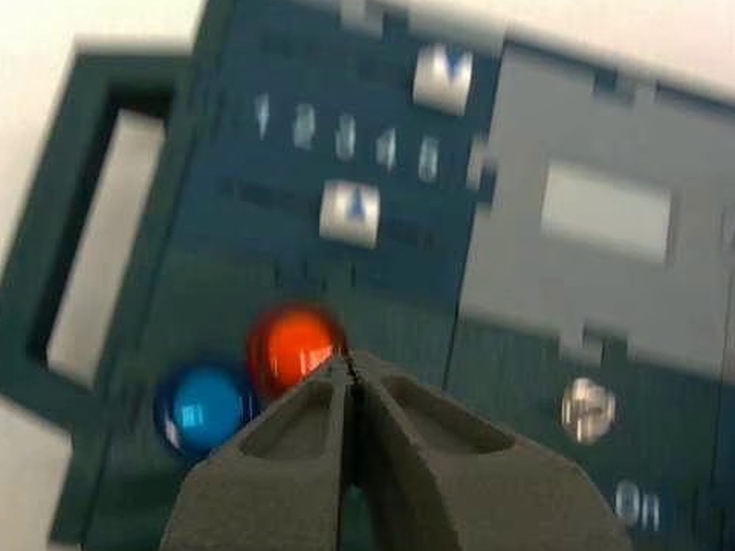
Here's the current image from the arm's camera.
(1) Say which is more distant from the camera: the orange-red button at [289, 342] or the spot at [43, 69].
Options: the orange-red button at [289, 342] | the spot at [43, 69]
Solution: the spot at [43, 69]
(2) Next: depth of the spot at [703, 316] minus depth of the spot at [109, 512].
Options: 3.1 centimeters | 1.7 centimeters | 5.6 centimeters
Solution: 5.6 centimeters
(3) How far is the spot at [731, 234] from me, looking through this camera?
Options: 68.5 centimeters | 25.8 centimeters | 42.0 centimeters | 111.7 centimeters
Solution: 25.8 centimeters
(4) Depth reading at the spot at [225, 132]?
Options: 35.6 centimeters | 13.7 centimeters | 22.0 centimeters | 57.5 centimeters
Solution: 22.0 centimeters
